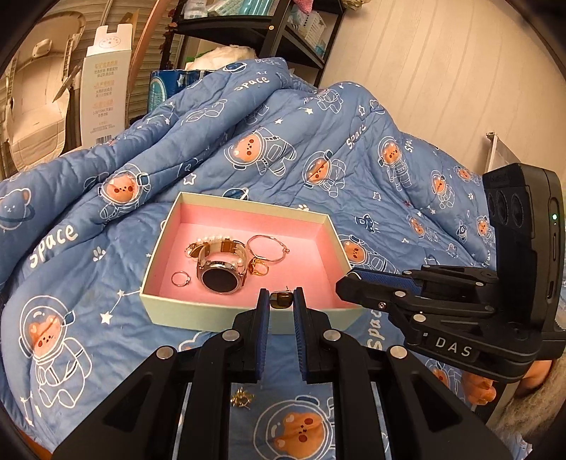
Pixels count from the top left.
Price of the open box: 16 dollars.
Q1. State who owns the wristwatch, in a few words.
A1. Can't tell from the photo.

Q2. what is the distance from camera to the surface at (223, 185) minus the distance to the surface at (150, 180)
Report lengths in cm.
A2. About 8.4 centimeters further away.

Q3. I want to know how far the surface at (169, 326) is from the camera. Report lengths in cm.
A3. It's about 16.3 centimeters away.

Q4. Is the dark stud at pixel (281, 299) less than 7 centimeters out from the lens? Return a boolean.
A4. False

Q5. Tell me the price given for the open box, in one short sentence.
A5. The open box is priced at 16 dollars.

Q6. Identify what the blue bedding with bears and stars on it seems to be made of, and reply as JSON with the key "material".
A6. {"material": "fabric"}

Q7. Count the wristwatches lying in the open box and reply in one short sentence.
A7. There is one wristwatch in the box.

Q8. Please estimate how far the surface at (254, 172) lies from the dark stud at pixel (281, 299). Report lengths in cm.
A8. About 25.9 centimeters.

